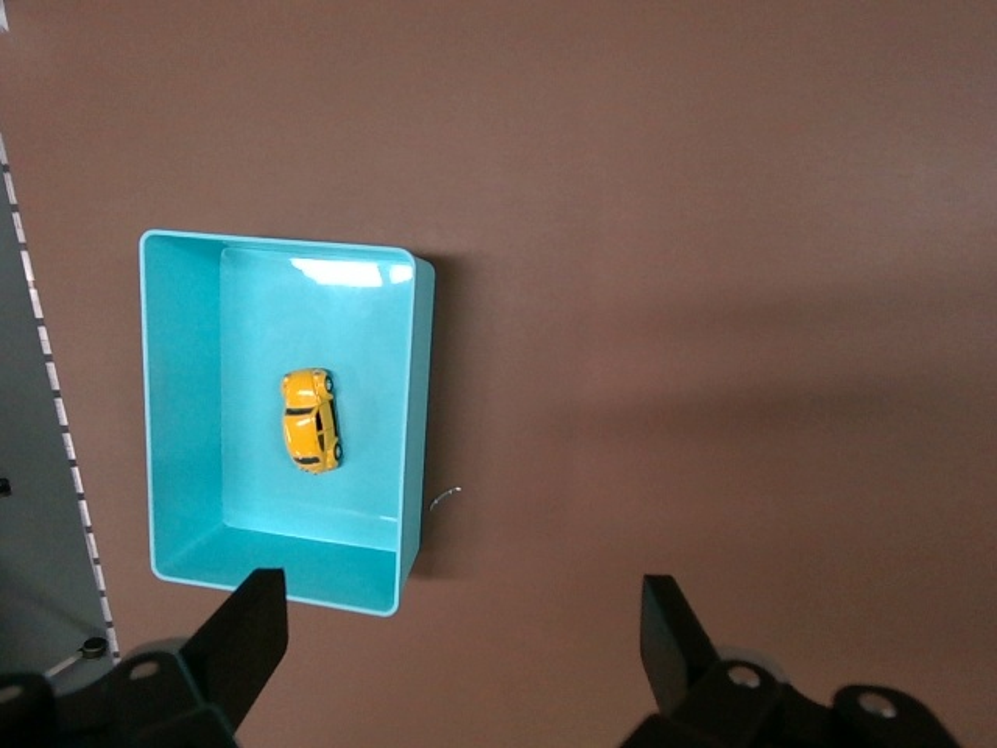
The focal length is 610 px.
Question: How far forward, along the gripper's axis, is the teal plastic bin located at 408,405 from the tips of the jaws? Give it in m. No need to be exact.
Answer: 0.36 meters.

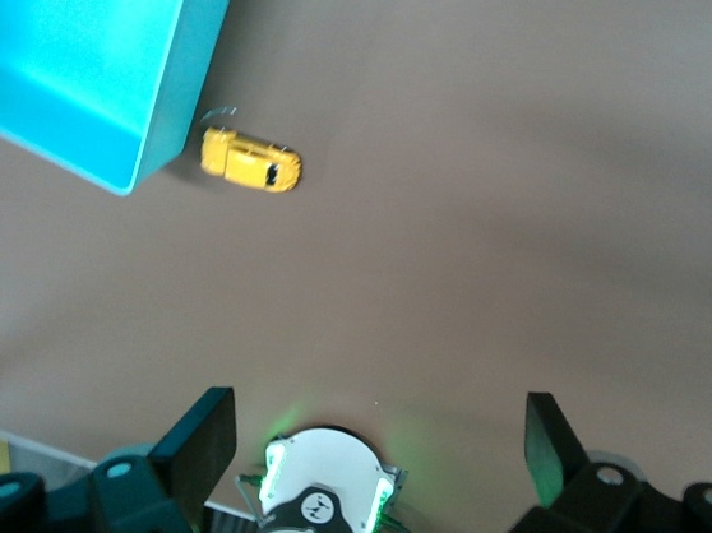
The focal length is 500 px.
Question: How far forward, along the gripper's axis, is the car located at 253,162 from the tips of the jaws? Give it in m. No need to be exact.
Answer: 0.36 meters.

